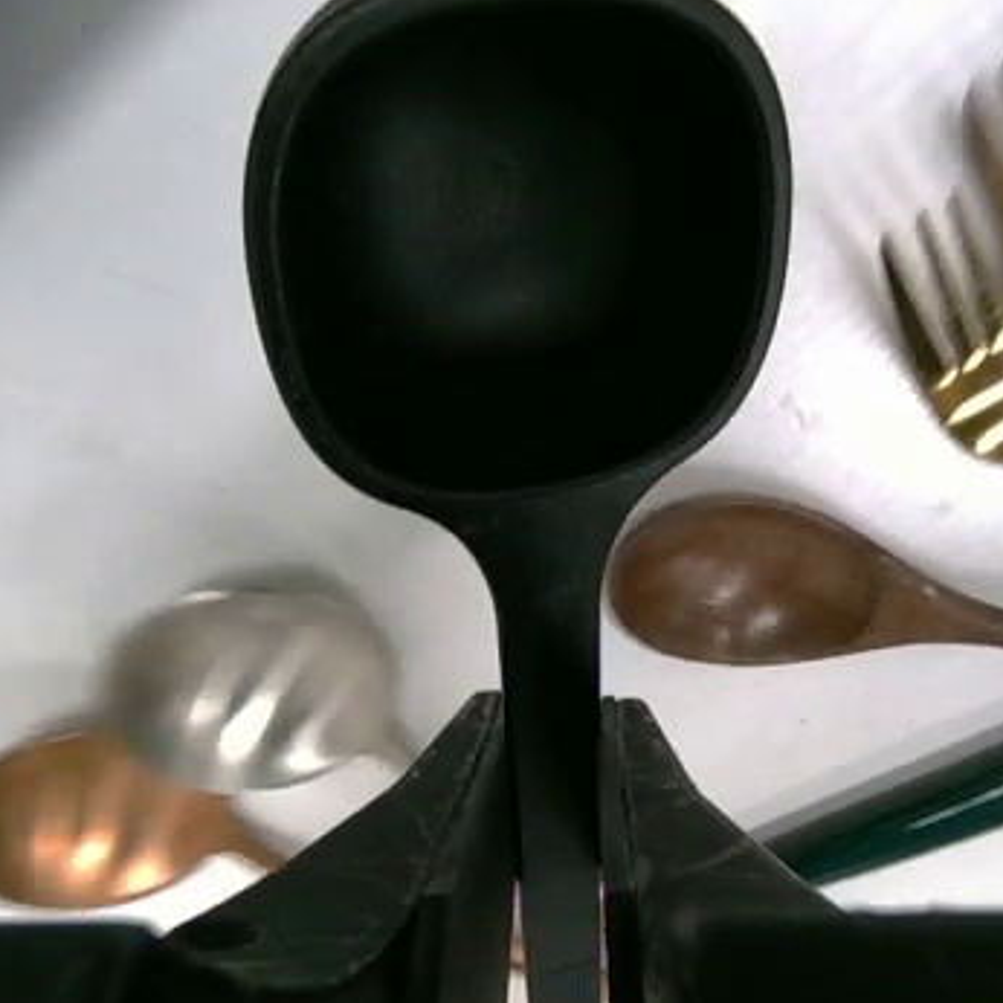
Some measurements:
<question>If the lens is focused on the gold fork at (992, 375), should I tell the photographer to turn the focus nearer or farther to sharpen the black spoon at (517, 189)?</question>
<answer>nearer</answer>
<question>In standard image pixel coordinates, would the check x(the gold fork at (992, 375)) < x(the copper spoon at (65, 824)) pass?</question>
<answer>no</answer>
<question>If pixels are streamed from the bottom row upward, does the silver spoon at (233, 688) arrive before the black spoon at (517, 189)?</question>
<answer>yes</answer>
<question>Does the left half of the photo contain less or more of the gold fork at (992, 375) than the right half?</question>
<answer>less</answer>
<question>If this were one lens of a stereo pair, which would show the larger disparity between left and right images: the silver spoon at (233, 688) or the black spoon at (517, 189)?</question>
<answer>the black spoon</answer>
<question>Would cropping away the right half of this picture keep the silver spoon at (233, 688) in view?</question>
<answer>yes</answer>
